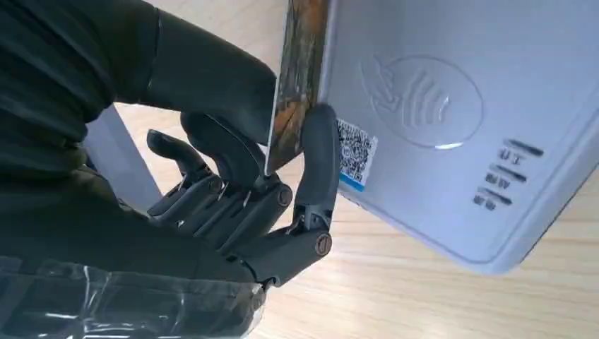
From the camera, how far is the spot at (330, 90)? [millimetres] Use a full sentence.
From the lens, the spot at (330, 90) is about 103 millimetres away.
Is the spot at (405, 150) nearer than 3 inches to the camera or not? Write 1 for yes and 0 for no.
0
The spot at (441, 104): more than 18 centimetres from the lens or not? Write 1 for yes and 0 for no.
0
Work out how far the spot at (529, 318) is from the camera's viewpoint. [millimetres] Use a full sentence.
Along the camera's viewing axis, the spot at (529, 318) is 121 millimetres out.
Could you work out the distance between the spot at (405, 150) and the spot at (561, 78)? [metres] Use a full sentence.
A string stretched from the spot at (405, 150) to the spot at (561, 78) would measure 0.040 metres.
